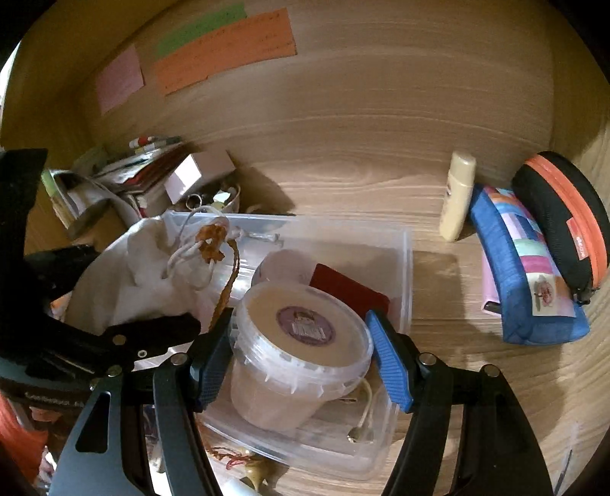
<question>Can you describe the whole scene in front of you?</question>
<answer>My black gripper is around a lidded plastic tub, over a clear plastic bin on a light wood surface. A whitish cloth and a pile of papers and small items are on the left, and a small bottle and two zip-up pouches are on the right. Paper notes are stuck to the wooden panel at the back.</answer>
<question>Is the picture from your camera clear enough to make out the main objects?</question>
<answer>Yes, the main objects are clear enough to make out, although the corners of the picture are dark.</answer>
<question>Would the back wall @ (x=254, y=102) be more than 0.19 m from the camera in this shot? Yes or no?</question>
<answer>Yes</answer>
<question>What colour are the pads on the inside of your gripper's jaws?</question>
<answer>Blue</answer>
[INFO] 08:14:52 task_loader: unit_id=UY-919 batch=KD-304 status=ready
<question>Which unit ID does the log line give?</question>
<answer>The log line gives the unit ID as UY-919.</answer>
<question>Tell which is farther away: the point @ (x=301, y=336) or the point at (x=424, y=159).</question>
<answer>The point at (x=424, y=159)</answer>
